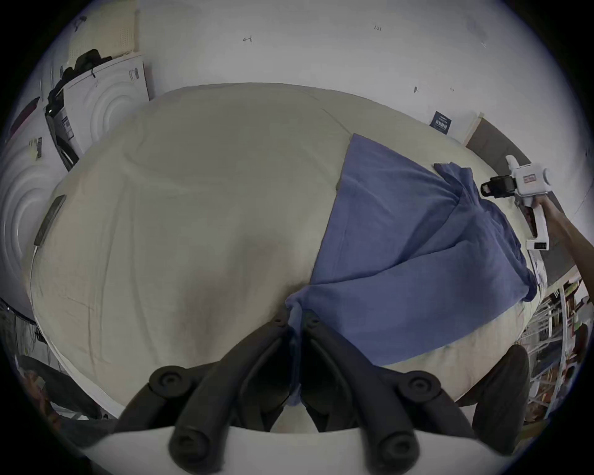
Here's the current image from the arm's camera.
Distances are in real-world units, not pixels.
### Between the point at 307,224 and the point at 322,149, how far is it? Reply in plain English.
Between the point at 322,149 and the point at 307,224, the distance is 14.9 cm.

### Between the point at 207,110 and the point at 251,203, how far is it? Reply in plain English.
Between the point at 251,203 and the point at 207,110, the distance is 38.0 cm.

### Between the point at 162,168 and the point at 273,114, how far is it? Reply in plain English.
Between the point at 273,114 and the point at 162,168, the distance is 26.2 cm.

